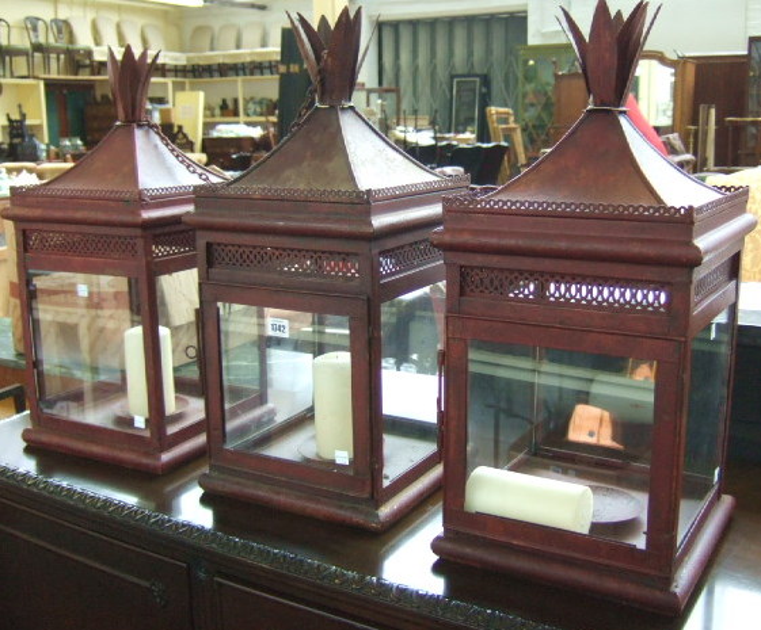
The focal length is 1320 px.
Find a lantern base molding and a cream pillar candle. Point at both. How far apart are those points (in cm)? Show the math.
Lantern base molding: at (594, 573), depth ≈ 153.9 cm
Cream pillar candle: at (529, 499), depth ≈ 158.6 cm
Difference across the image ≈ 10.7 cm
Depth difference = 158.6 − 153.9 = 4.7 cm
Straight-line distance = √(difference across the image² + depth difference²) = √(10.7² + 4.7²) = 11.7 cm
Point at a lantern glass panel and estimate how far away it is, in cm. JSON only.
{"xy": [704, 415], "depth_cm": 163.9}
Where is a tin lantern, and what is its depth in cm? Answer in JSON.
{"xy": [326, 310], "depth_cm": 167.2}
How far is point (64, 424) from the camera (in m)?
2.01
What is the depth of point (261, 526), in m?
1.75
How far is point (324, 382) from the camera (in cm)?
177.9
